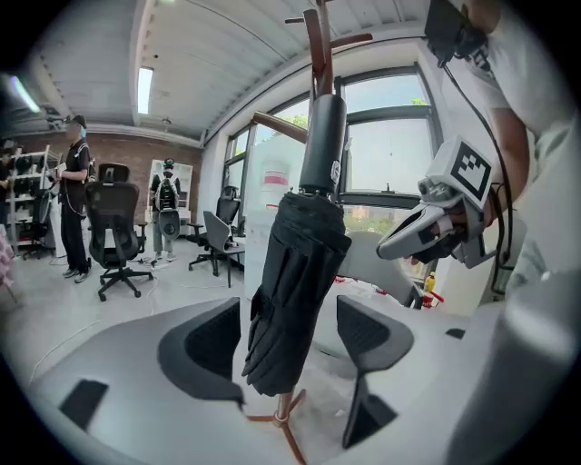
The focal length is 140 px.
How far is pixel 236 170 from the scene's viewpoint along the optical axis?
260.0cm

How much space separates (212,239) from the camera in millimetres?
1343

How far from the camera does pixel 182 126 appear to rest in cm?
229.9

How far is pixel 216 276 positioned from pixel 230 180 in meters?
2.170

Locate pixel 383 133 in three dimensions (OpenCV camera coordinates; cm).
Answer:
(82.3, -89.5, 92.8)

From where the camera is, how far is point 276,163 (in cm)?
101.1

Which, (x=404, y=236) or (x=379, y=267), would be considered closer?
(x=404, y=236)

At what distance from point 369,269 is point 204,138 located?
430.5 centimetres

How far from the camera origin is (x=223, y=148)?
262.7 cm

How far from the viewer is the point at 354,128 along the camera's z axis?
1094 mm

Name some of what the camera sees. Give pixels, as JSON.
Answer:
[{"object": "folded black umbrella", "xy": [295, 291]}]

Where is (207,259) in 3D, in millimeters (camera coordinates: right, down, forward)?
(-1177, 367, 1744)

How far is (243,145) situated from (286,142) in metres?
1.297

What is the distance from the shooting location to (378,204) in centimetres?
103.3

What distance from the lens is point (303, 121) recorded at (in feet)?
4.980

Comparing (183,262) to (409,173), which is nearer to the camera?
(409,173)

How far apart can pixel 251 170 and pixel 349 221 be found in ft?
6.124
